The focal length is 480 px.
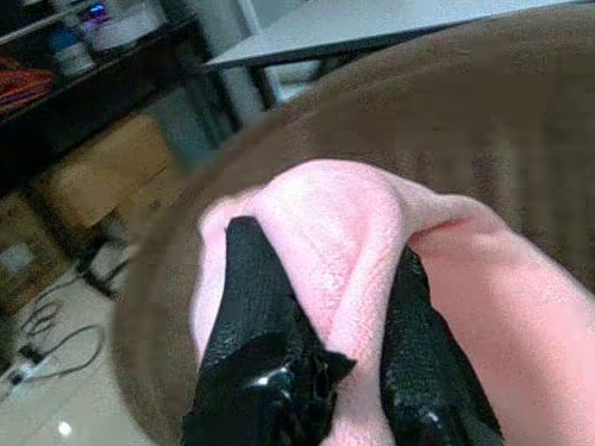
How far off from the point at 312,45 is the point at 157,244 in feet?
1.333

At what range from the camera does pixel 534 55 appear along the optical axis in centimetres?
46.4

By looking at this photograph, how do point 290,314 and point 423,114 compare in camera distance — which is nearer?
point 290,314

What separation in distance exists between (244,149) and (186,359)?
249mm

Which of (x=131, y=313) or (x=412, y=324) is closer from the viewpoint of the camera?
(x=412, y=324)

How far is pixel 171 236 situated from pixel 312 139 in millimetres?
196

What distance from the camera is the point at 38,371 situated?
4.525 feet

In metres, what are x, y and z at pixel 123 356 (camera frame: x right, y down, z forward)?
(-0.188, 0.143, 0.514)

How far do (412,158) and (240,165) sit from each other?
7.72 inches

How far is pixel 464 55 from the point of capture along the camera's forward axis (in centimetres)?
50.4

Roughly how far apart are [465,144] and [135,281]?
0.386 m

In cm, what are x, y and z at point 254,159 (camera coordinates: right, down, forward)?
(-5.2, -7.4, 56.4)

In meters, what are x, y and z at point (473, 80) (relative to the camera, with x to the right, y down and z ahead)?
(0.180, -0.147, 0.491)

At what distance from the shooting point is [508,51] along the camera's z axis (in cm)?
48.0

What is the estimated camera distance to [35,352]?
1.372 metres

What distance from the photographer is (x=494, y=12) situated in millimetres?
569

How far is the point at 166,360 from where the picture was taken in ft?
1.666

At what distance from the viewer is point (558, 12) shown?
48.4 cm

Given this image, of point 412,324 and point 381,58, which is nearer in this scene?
point 412,324

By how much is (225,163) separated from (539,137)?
337 millimetres

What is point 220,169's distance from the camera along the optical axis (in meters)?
0.569
